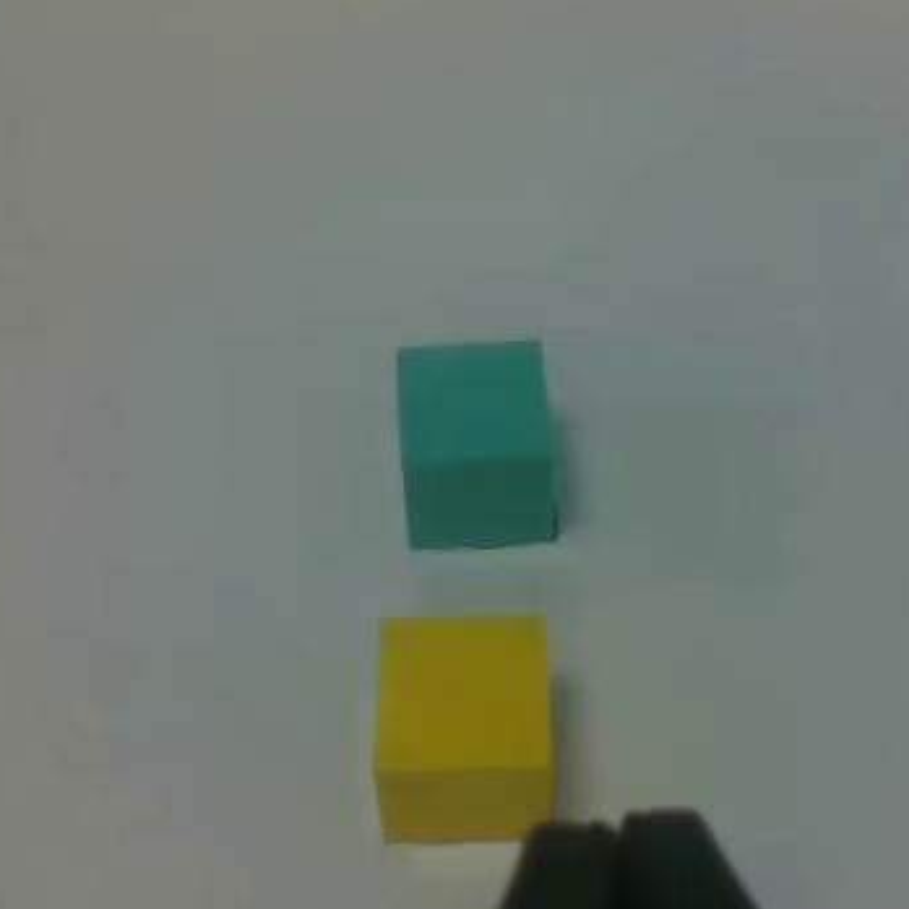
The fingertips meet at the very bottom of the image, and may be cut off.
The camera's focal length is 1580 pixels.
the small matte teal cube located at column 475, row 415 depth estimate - 41.9cm
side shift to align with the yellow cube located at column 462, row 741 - 1.7cm left
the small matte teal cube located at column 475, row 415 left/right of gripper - Left
